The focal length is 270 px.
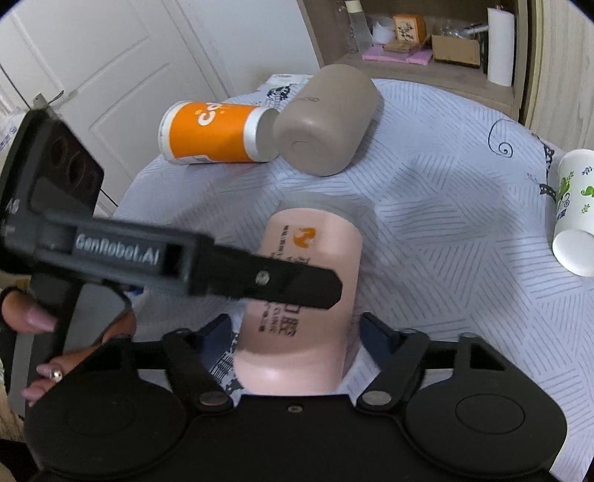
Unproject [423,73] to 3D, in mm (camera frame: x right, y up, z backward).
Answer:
(288, 407, -463)

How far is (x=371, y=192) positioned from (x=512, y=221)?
0.123m

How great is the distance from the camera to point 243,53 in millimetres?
1044

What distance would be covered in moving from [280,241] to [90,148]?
1208 mm

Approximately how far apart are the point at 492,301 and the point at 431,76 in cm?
54.8

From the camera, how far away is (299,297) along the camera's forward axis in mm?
104

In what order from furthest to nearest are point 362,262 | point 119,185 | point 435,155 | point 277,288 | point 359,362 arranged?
point 119,185 > point 435,155 > point 362,262 > point 359,362 > point 277,288

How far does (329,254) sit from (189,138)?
0.226 m

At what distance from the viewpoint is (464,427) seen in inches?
1.59

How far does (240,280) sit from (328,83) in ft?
0.666

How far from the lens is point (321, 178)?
0.244m

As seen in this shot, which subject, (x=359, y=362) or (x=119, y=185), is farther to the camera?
(x=119, y=185)

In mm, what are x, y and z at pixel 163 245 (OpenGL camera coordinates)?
(-37, 3, -72)

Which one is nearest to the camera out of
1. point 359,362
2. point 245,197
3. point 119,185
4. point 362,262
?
point 359,362

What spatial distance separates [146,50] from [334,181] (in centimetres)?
125.9

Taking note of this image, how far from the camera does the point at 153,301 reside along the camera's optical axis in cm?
23.0

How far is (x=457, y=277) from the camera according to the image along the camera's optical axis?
0.526 feet

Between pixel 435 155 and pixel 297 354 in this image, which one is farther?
pixel 435 155

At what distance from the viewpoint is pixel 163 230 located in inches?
2.85

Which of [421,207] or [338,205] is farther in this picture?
[338,205]

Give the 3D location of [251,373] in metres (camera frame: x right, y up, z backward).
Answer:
(-0.019, -0.053, -0.116)

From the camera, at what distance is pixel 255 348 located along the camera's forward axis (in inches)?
4.59

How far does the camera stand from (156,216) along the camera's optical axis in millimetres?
296
